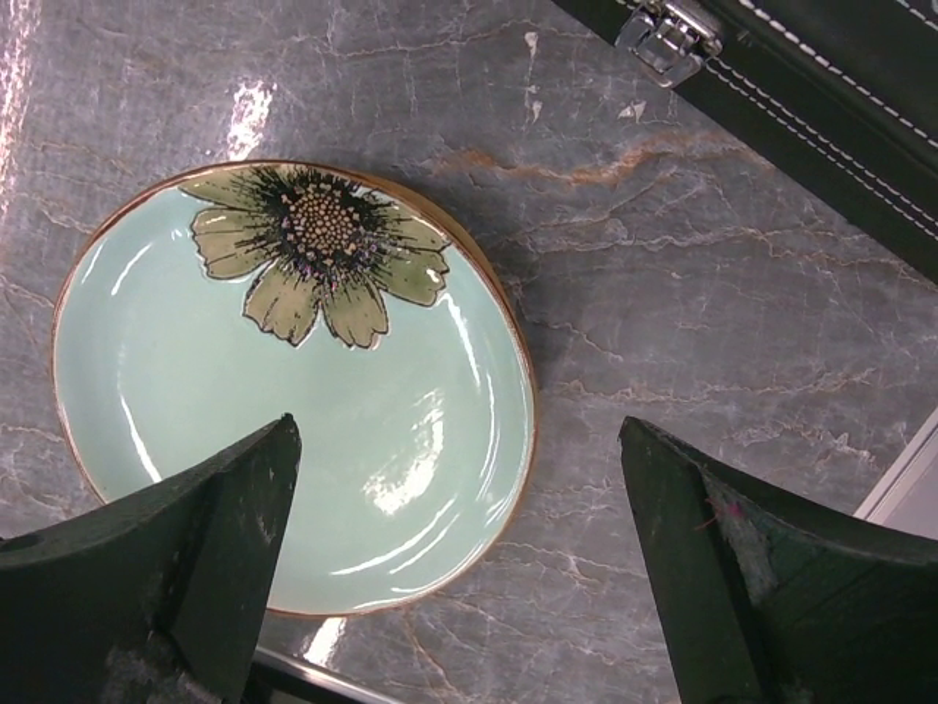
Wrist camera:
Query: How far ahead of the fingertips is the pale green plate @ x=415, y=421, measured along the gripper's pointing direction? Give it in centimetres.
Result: The pale green plate @ x=415, y=421 is 5.5 centimetres ahead.
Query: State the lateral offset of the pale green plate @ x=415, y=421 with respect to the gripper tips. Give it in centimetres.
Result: Estimate: 1.9 centimetres left.
